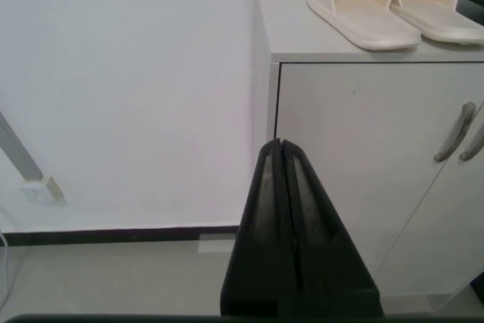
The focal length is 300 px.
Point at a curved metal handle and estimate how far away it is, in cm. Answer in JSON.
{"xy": [469, 109], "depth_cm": 38.2}
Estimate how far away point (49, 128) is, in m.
0.713
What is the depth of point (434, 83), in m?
0.359
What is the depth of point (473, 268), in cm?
72.5
